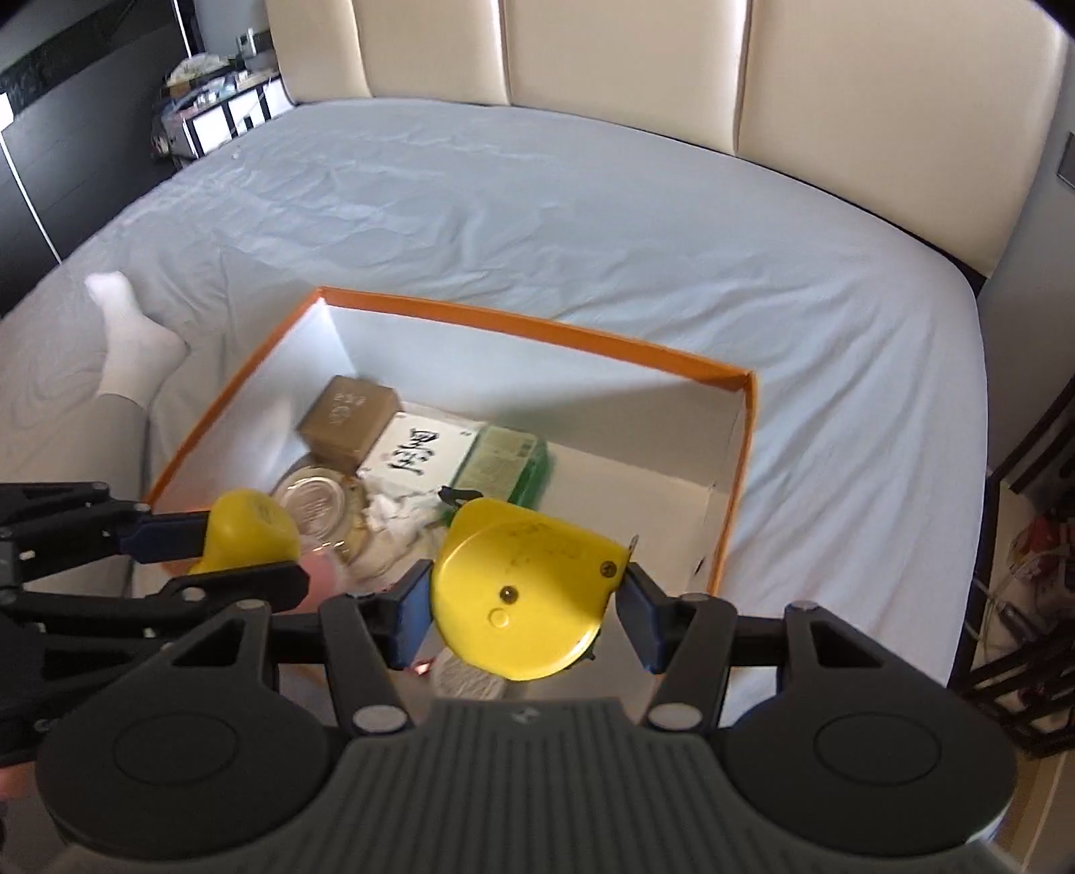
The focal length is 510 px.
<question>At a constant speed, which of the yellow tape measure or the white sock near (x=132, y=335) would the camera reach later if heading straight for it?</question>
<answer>The white sock.</answer>
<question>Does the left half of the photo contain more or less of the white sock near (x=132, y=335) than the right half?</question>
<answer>More.</answer>
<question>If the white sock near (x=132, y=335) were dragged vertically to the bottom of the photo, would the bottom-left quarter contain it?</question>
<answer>Yes.</answer>
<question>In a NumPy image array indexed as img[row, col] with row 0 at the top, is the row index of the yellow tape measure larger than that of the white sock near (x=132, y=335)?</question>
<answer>Yes.</answer>
